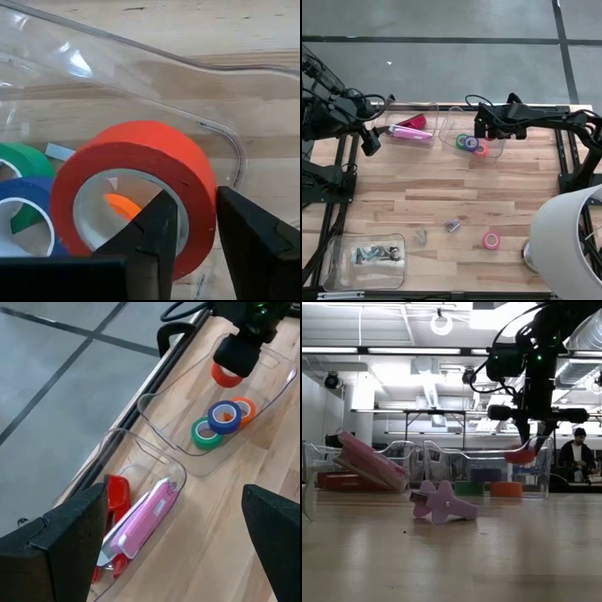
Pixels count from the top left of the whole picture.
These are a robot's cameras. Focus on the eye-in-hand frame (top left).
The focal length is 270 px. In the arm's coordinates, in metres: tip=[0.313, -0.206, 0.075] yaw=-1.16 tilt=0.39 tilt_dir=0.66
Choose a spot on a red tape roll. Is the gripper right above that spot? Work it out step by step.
Red tape roll: at (137, 187)
Where the gripper would land: (200, 196)
Error right in the image ≈ -0.045 m
Error up in the image ≈ -0.006 m (measured parallel to the ground, though from here the point appears above the landing spot)
Image right, in the arm's axes = (cos(yaw), sin(yaw)) = (cos(-1.16), sin(-1.16)) = (0.399, -0.917)
Image up, in the arm's axes = (-sin(yaw), cos(yaw)) = (0.917, 0.399)
Move = error right × image right + error up × image up = -0.045 × (0.399, -0.917) + (-0.006) × (0.917, 0.399) = (-0.023, 0.039) m
Target = tip + move = (0.313, -0.206) + (-0.023, 0.039) = (0.290, -0.167) m
Length of the move = √((-0.023)² + 0.039²) = 0.045 m
Lined up (within 0.02 m)? 0.045 ≥ 0.02, so no
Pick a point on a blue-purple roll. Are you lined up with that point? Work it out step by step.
Blue-purple roll: at (11, 220)
Where the gripper would land: (200, 196)
Error right in the image ≈ -0.119 m
Error up in the image ≈ -0.026 m
Image right, in the arm's axes = (cos(yaw), sin(yaw)) = (cos(-1.16), sin(-1.16)) = (0.399, -0.917)
Image up, in the arm's axes = (-sin(yaw), cos(yaw)) = (0.917, 0.399)
Move = error right × image right + error up × image up = -0.119 × (0.399, -0.917) + (-0.026) × (0.917, 0.399) = (-0.071, 0.099) m
Target = tip + move = (0.313, -0.206) + (-0.071, 0.099) = (0.242, -0.107) m
Length of the move = √((-0.071)² + 0.099²) = 0.122 m
Lined up (within 0.02 m)? 0.122 ≥ 0.02, so no
